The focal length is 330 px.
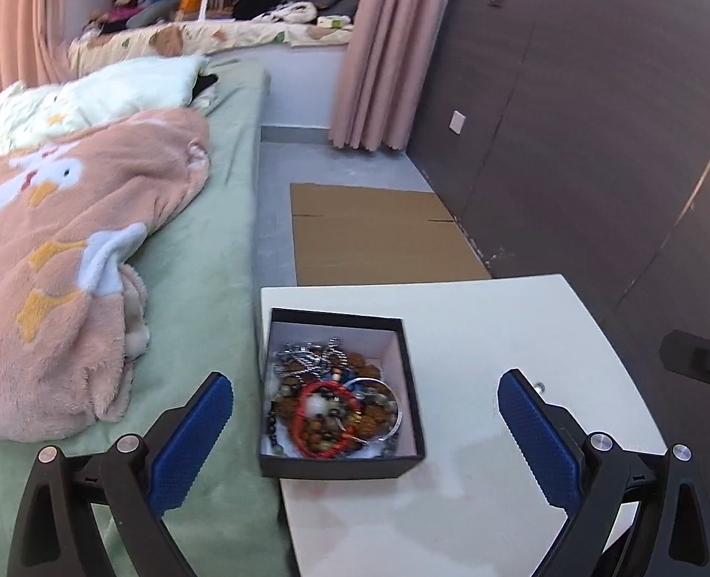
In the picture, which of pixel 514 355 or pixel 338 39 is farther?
pixel 338 39

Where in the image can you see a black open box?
[406, 366]

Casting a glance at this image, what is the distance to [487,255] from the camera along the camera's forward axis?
118.5 centimetres

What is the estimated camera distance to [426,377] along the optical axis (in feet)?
0.997

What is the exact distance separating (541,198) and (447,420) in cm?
89.1

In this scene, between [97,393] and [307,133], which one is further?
[307,133]

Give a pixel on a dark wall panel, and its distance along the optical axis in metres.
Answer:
(606, 123), 0.614 metres

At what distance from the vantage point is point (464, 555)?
0.610 ft

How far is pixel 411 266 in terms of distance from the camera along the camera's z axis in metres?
1.118

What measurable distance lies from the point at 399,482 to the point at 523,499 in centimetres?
11.9

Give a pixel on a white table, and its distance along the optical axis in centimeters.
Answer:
(498, 333), 35.7 centimeters

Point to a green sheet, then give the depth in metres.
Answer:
(190, 269), 0.343 metres

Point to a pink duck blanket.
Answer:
(39, 237)

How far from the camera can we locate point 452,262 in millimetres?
1181

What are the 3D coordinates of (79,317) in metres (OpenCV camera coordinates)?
(-0.224, 0.025, 0.200)

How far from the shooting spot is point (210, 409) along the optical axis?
0.091 m

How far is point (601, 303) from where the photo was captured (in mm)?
700

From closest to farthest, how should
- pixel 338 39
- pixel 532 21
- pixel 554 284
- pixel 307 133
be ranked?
pixel 554 284 < pixel 532 21 < pixel 338 39 < pixel 307 133

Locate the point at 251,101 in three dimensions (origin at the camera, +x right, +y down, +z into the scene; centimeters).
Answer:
(-29.9, -53.3, 81.1)

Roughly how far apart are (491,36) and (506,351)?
1.311 metres

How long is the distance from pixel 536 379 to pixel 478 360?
0.250 ft

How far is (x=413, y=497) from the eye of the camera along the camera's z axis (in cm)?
22.0
